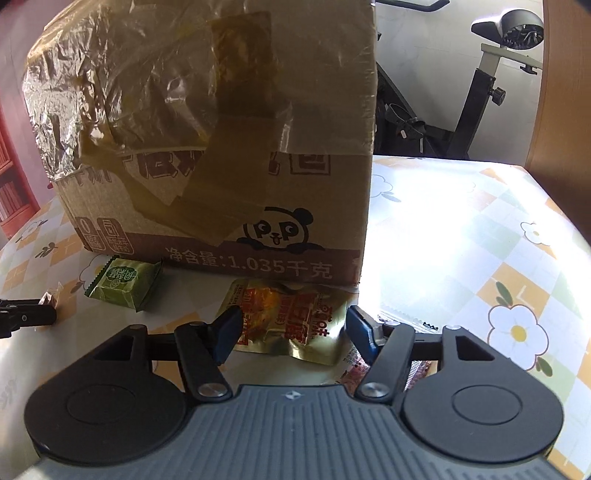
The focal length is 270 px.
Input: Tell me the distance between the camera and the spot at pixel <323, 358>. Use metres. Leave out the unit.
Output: 0.145
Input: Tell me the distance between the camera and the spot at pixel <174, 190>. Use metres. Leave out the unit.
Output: 0.161
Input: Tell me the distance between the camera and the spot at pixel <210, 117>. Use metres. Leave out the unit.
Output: 0.123
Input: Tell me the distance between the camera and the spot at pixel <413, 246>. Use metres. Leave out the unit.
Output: 0.213
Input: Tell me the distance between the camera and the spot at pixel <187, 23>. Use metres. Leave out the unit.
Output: 0.092
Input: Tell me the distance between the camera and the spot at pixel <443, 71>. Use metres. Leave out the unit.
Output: 0.845
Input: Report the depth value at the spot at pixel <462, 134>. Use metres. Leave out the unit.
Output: 0.698
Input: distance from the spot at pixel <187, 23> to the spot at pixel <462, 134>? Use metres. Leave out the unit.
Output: 0.872
